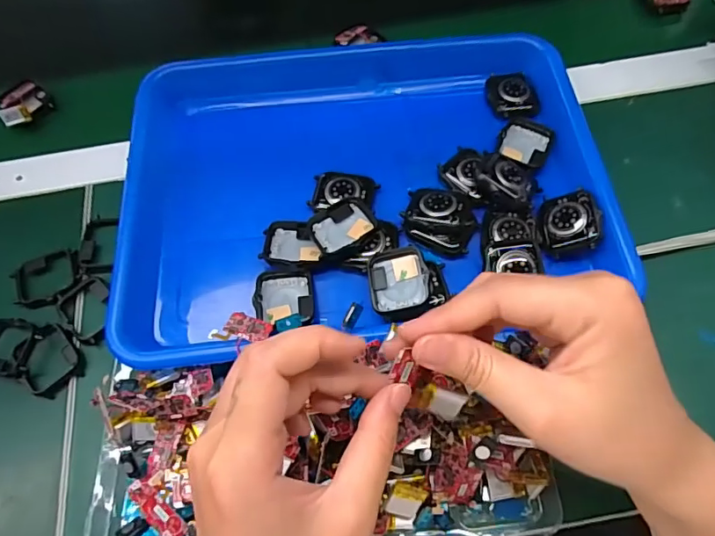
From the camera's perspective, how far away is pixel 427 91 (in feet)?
1.364

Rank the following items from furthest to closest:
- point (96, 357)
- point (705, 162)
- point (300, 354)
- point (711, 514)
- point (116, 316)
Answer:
point (705, 162), point (96, 357), point (116, 316), point (711, 514), point (300, 354)

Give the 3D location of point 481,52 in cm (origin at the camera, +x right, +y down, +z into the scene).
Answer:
(9.9, -17.3, 40.4)

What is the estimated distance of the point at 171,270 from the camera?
0.347 m

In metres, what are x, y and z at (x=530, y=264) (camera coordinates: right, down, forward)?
(0.108, -0.002, 0.317)

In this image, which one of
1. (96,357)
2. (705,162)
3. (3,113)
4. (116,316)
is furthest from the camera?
(3,113)

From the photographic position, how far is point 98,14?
173.7 cm

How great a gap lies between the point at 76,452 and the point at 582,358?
11.87 inches

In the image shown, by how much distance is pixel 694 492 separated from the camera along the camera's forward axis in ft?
0.653

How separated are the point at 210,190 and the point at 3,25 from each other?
151.3 cm

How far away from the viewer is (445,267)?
331 mm

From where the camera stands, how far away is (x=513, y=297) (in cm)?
19.3

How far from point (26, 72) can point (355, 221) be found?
164.4 cm

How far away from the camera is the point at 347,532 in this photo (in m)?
0.181

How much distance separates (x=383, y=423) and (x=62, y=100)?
74.74 inches

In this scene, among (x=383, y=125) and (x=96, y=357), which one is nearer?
(x=96, y=357)

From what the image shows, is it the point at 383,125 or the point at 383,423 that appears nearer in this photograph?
the point at 383,423

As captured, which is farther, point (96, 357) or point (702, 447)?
point (96, 357)

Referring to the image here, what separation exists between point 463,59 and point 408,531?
34.4cm

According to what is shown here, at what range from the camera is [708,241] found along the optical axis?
0.346m

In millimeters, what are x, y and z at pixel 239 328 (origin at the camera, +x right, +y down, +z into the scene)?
(-70, 36, 298)

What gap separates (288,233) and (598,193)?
0.209m

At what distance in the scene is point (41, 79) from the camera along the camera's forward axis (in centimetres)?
158.0
